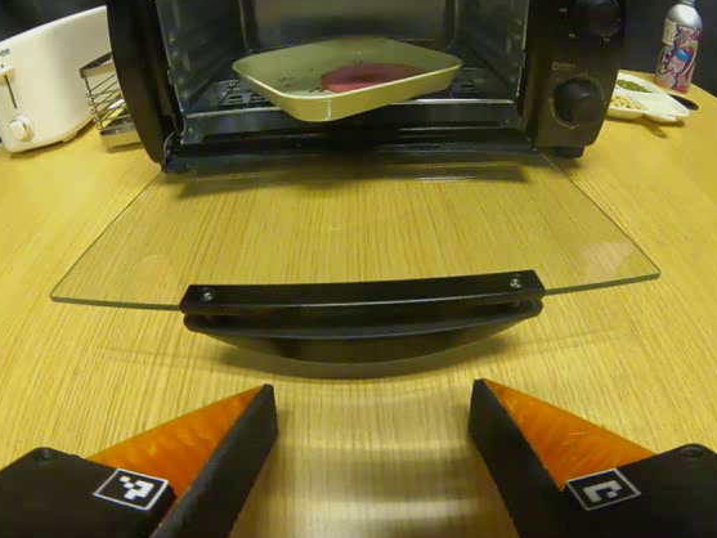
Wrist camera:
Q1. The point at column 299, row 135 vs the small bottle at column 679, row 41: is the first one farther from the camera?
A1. no

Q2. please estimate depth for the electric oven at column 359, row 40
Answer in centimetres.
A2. 30.5

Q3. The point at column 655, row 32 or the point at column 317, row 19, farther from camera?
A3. point at column 655, row 32

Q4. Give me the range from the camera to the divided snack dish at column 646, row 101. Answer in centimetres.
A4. 33.3

